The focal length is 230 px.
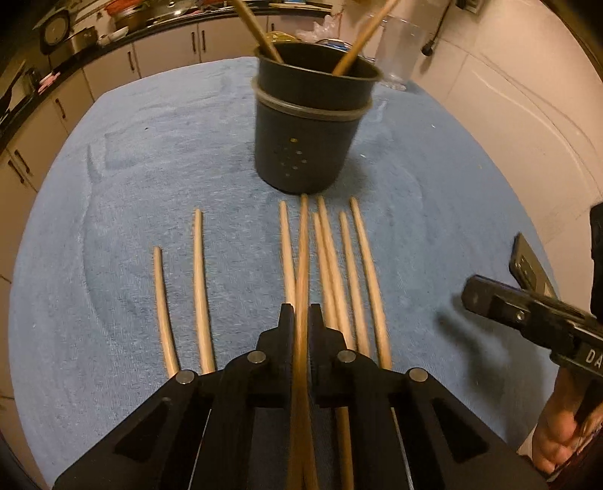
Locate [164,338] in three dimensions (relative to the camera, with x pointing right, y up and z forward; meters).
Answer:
(-0.080, -0.051, 0.113)

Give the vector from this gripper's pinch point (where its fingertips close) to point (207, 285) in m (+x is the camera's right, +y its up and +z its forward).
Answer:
(-0.057, 0.013, 0.005)

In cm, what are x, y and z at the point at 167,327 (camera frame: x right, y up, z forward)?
(-7.9, -4.5, 11.7)

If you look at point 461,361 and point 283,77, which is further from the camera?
point 461,361

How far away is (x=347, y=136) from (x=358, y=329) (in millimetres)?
121

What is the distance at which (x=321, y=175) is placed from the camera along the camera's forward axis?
0.530 ft

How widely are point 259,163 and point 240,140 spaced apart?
0.178ft

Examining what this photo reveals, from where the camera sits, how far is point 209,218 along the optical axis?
15.7 cm

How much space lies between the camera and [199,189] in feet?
0.551

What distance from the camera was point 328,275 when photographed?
0.145 meters

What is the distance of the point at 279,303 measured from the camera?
137 mm

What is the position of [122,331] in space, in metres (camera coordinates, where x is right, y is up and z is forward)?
(-0.115, -0.052, 0.111)

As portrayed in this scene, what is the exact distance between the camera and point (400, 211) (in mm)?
183

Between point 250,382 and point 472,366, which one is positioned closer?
point 250,382

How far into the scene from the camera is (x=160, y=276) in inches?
5.13

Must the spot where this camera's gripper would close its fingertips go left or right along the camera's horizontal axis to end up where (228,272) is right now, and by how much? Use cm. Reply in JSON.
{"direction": "left", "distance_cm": 4.5}

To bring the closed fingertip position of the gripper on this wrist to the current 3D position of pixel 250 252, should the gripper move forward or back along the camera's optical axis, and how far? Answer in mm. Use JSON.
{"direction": "forward", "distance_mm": 19}

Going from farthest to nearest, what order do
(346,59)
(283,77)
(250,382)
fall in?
1. (346,59)
2. (283,77)
3. (250,382)

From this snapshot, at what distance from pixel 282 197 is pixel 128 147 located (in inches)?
7.62

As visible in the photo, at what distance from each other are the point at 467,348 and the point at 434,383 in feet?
0.378

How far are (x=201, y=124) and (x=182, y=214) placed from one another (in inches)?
4.85

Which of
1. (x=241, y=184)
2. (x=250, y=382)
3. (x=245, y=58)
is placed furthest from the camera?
(x=245, y=58)

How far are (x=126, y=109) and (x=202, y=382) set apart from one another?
37.7 cm

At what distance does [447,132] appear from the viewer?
0.922 ft

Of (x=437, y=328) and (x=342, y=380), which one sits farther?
(x=437, y=328)

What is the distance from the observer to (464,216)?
0.195 m

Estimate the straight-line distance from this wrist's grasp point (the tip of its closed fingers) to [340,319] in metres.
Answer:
0.025
